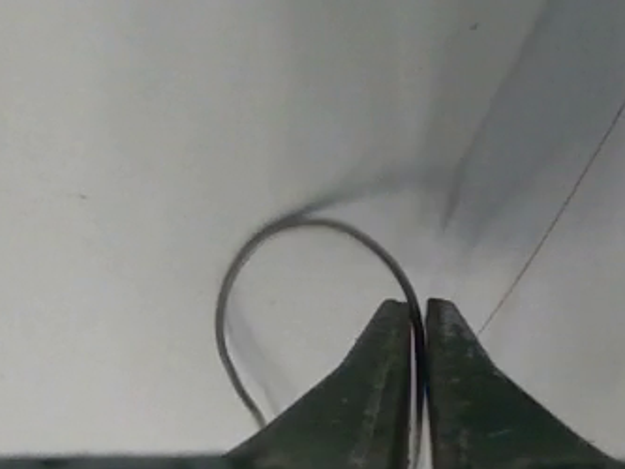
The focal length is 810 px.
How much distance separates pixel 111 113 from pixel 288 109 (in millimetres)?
38

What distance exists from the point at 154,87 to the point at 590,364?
104 millimetres

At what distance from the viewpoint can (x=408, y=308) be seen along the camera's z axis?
14.4 centimetres

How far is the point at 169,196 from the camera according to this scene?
0.175m

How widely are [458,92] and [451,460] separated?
0.082 metres

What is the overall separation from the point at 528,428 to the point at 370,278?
3.36 inches

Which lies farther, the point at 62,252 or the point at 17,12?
the point at 62,252

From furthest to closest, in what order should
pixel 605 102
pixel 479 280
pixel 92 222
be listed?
pixel 92 222 > pixel 479 280 > pixel 605 102

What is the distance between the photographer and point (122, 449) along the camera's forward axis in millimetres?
219

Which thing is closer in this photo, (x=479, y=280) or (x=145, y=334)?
(x=479, y=280)

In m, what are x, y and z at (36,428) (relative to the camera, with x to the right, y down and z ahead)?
(-0.072, 0.051, 0.226)

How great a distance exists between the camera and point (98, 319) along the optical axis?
19.9cm

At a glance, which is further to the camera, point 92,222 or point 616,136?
point 92,222

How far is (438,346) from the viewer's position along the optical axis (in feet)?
0.372

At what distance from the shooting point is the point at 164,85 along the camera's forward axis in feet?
0.533

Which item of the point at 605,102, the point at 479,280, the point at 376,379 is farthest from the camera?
the point at 479,280

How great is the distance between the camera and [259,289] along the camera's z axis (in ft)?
0.587

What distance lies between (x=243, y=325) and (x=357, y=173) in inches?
1.93

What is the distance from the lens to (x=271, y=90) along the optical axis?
0.510 ft

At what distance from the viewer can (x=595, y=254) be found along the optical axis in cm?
14.9

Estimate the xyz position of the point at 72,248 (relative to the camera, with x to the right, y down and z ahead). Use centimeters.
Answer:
(-5.3, 0.3, 19.1)

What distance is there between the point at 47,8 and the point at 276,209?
58 millimetres

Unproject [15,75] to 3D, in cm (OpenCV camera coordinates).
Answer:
(-6.0, -3.2, 17.3)
